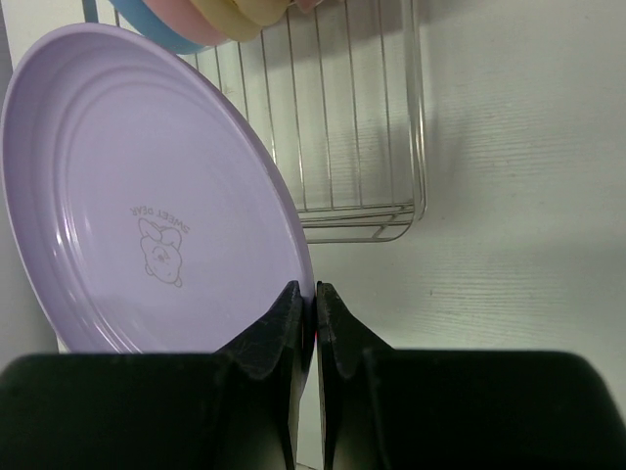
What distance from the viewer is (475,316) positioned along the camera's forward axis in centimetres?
32.9

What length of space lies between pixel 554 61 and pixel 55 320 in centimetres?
37.7

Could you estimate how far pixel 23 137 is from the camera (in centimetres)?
19.7

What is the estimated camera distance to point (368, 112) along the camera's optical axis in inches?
13.76

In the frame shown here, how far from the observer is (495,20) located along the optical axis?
0.29m

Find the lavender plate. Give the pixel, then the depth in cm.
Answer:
(117, 127), 18.1 cm

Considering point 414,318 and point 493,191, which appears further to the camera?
point 414,318

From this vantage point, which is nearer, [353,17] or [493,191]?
[493,191]

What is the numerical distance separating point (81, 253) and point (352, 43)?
0.28 m

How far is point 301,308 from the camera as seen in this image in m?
0.11

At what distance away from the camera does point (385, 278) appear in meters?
0.37

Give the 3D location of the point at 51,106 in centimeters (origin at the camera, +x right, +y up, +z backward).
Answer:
(-12.6, 6.2, -18.6)

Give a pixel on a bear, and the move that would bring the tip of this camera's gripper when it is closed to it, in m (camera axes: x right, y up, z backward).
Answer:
(162, 253), offset (-0.076, 0.011, -0.049)

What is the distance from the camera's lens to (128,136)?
0.18m

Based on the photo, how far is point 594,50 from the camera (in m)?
0.26

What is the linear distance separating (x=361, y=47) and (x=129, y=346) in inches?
11.90

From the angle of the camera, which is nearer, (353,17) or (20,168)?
(20,168)

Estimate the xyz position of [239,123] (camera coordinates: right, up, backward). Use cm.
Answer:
(-2.4, 3.8, -13.3)
